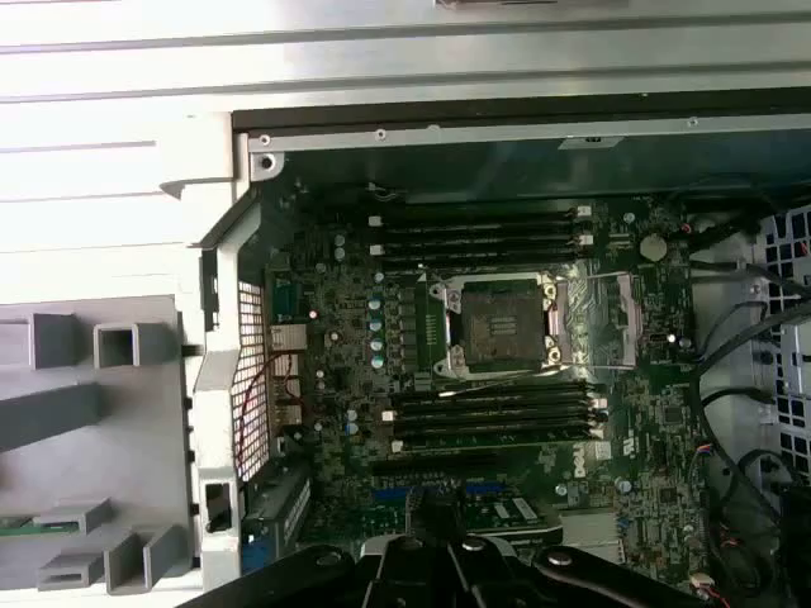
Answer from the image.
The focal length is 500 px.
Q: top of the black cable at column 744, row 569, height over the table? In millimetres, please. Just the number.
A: 24
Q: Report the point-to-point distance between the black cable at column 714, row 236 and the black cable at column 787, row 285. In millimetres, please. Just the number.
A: 60
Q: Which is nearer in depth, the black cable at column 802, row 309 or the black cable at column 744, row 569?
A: black cable at column 802, row 309
